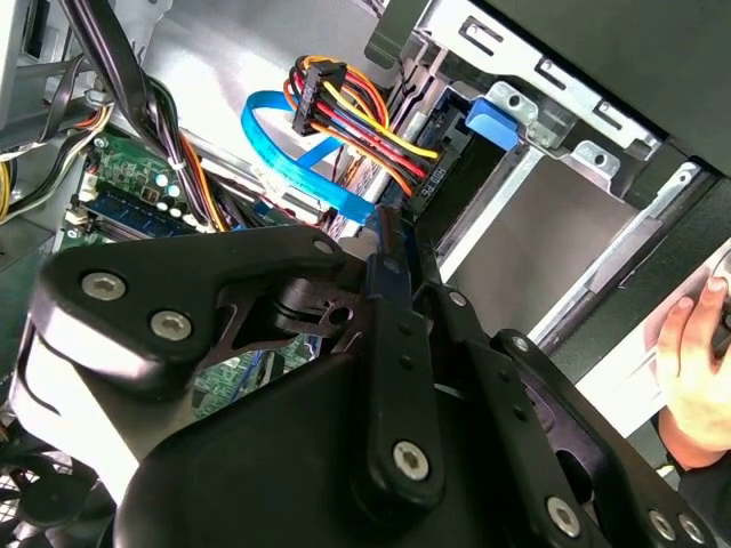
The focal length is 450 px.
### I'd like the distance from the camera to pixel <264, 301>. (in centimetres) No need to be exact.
11 cm

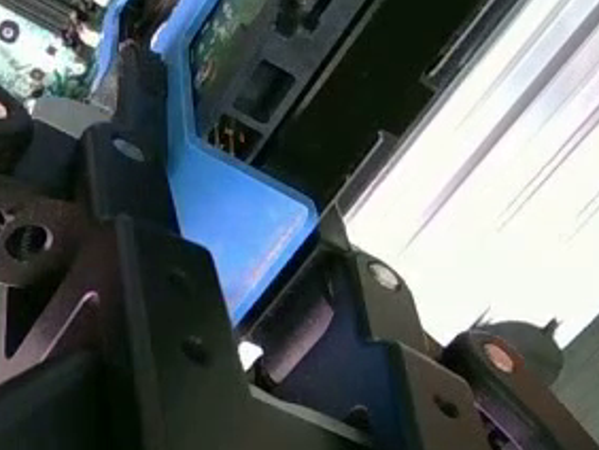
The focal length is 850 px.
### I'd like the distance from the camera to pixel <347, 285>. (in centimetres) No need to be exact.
13 cm

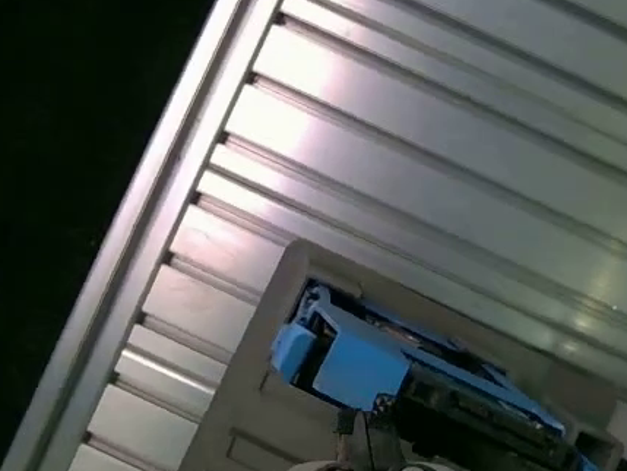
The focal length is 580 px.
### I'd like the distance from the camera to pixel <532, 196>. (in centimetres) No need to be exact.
34 cm

